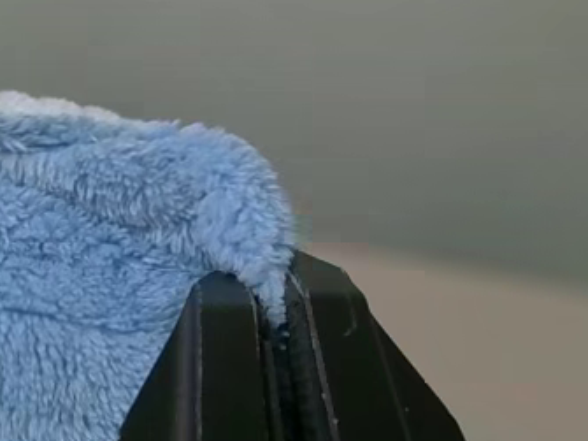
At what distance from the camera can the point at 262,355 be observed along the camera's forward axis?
2.98 inches

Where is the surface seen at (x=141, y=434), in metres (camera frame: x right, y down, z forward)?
(-0.015, 0.021, 0.066)

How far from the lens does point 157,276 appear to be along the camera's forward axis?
0.101m

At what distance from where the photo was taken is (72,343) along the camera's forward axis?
10.0 cm

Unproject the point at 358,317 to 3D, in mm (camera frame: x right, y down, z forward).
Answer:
(7, 11, 80)

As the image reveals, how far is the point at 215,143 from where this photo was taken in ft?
0.318

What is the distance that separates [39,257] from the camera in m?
0.099

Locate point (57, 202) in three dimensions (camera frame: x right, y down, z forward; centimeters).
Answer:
(-3.4, -0.3, 9.8)

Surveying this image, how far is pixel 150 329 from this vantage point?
3.98 inches

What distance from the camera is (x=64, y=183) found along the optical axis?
0.096 metres

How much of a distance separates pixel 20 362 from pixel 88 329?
1.1 cm

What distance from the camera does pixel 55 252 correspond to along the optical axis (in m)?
0.100

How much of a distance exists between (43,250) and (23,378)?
20mm

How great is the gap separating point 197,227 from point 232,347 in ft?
0.090

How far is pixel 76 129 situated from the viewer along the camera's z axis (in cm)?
9.5
